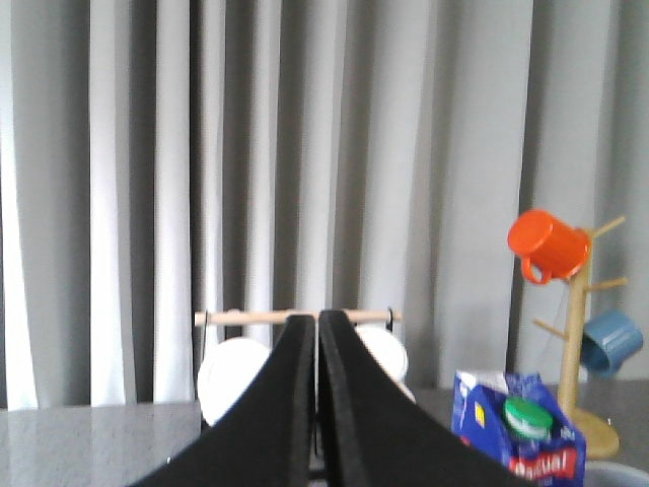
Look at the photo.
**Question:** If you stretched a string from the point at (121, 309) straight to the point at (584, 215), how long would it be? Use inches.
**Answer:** 27.4 inches

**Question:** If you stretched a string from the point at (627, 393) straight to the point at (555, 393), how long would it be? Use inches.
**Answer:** 5.4 inches

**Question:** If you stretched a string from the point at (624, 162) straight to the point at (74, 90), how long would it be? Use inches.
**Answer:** 32.6 inches

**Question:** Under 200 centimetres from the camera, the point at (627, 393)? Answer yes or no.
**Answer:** yes

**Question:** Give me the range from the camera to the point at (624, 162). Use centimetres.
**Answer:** 80.4 centimetres

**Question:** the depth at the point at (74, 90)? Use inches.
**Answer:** 26.9 inches

